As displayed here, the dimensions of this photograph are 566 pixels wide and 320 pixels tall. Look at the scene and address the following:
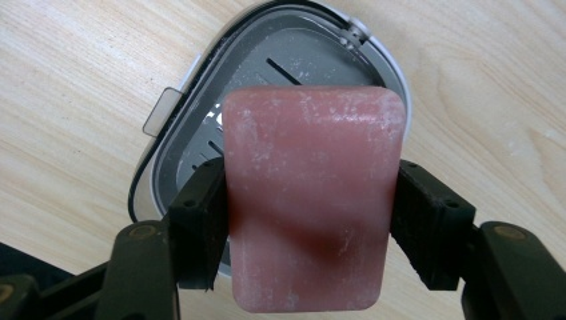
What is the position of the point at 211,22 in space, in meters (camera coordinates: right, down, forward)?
(-0.037, -0.071, 0.149)

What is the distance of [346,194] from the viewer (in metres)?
0.084

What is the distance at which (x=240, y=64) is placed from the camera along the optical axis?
132 millimetres

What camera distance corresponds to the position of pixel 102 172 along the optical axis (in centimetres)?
18.2

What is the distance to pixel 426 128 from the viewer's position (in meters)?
0.169

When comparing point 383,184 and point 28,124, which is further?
point 28,124

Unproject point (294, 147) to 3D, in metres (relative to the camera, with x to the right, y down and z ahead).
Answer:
(0.003, -0.003, 0.080)

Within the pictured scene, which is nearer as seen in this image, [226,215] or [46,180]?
[226,215]

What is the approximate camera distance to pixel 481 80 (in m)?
0.158

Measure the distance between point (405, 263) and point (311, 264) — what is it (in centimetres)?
14.5

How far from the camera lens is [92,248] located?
205 millimetres

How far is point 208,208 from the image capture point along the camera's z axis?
0.073m

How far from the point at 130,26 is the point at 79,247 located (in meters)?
0.157

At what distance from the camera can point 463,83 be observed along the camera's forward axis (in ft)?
0.522

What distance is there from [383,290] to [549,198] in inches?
4.86

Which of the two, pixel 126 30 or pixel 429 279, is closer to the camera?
pixel 429 279

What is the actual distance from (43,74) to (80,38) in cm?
3.2
